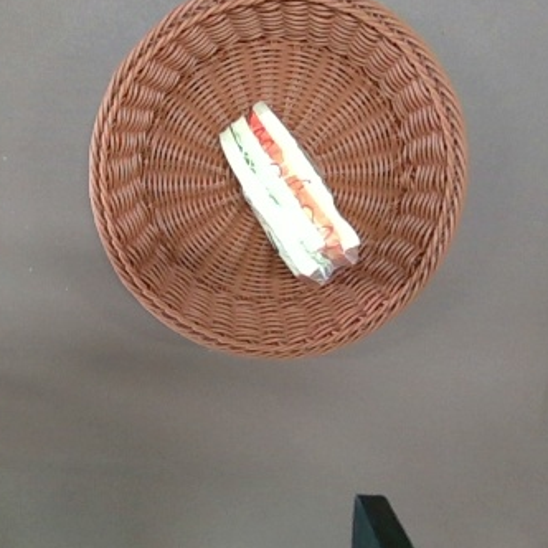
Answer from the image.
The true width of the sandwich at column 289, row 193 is 5.3 cm.
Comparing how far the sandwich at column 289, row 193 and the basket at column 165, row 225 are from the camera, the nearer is the sandwich.
